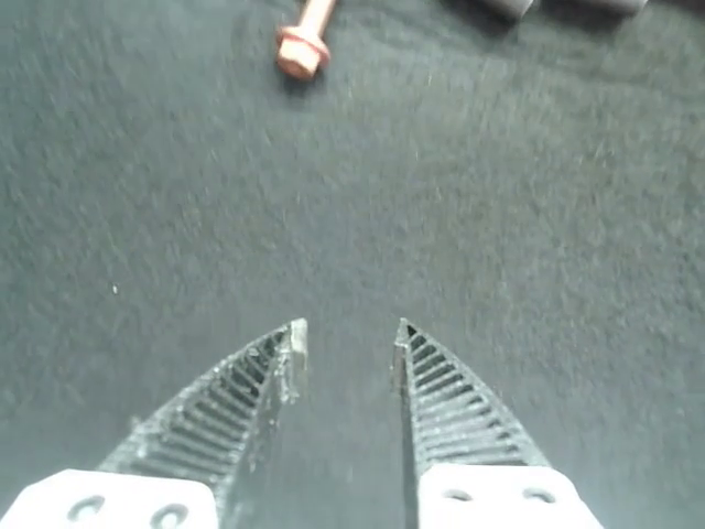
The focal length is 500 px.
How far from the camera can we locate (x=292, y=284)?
18.0 centimetres

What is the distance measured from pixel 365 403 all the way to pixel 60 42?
0.168 meters

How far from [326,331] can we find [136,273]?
7.1cm

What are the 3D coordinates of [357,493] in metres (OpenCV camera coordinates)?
(0.005, 0.086, 0.184)

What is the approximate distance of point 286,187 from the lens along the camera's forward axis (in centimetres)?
17.9

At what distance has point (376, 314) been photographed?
0.181 metres

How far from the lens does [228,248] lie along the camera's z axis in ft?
0.589

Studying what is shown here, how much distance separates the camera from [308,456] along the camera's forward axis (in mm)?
184

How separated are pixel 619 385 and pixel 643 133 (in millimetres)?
91

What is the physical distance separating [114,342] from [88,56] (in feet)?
0.332

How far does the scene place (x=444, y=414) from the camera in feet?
0.302

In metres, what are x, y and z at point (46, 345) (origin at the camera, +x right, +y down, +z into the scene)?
(-0.106, 0.032, 0.181)

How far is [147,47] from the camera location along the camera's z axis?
0.580 ft

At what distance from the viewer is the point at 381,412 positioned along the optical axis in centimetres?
18.3

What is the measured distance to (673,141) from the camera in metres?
0.179

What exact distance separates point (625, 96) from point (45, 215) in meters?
0.210

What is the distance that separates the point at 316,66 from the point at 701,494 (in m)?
0.212

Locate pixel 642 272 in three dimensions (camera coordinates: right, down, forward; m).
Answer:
(0.108, 0.005, 0.181)
